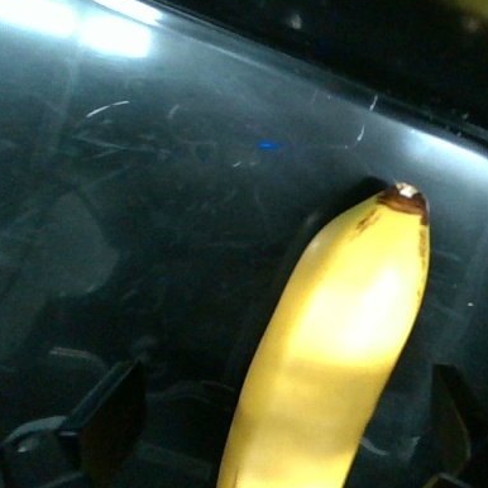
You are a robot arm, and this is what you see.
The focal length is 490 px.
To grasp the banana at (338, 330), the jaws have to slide right.
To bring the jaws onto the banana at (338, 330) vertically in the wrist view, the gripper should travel 3.7 cm up.
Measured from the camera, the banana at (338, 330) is 11.9 cm away.
